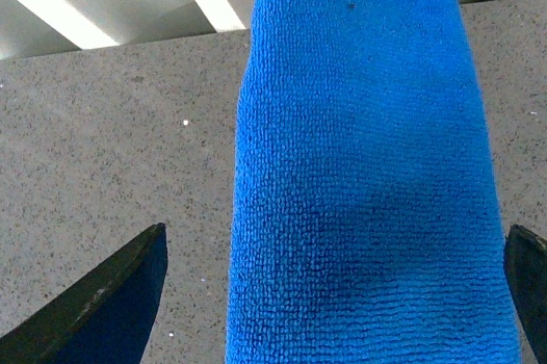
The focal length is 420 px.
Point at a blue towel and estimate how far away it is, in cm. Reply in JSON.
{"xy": [368, 289], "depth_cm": 13.4}
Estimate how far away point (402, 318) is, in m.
0.134
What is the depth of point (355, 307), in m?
0.131
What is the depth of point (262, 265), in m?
0.134
